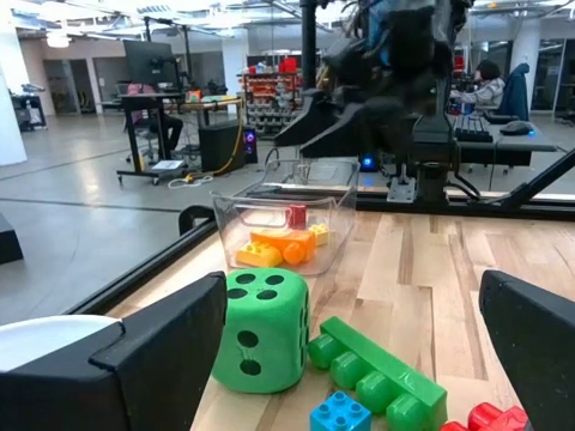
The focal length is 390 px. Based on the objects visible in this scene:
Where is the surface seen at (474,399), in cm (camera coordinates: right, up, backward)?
(15.1, -14.8, -29.7)

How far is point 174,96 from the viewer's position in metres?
3.887

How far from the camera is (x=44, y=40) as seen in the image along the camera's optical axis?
18.050ft

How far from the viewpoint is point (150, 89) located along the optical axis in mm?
3856

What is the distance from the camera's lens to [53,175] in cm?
475.0

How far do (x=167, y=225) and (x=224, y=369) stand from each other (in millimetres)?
2934

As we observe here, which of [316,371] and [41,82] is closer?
[316,371]

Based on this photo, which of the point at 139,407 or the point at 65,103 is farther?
the point at 65,103

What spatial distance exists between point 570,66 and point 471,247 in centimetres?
506.5

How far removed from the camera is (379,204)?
2.441ft

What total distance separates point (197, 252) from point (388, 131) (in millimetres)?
356

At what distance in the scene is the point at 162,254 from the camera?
1.874 feet

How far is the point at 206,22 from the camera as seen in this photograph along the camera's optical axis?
16.284 feet

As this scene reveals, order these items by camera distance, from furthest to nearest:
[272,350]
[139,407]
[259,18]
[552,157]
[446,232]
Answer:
[259,18]
[552,157]
[446,232]
[272,350]
[139,407]

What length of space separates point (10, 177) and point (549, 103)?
20.995ft

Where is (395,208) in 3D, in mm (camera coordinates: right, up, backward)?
(210, 13, -734)

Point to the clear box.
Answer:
(289, 222)

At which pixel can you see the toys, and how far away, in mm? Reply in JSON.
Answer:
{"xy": [343, 360], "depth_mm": 314}

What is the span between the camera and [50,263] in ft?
8.462
